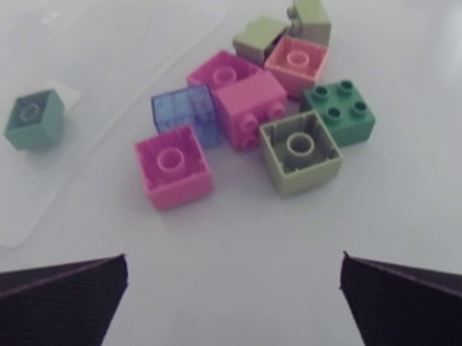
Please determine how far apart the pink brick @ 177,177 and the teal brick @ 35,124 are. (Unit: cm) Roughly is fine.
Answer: Around 10 cm
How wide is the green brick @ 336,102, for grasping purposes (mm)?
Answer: Around 41 mm
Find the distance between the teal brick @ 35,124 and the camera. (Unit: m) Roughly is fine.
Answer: Around 0.19 m
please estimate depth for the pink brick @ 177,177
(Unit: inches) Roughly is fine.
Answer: Around 6 in
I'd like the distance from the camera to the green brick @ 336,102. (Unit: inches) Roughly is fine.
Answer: Around 7 in
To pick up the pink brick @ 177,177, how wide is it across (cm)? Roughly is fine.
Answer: Around 3 cm
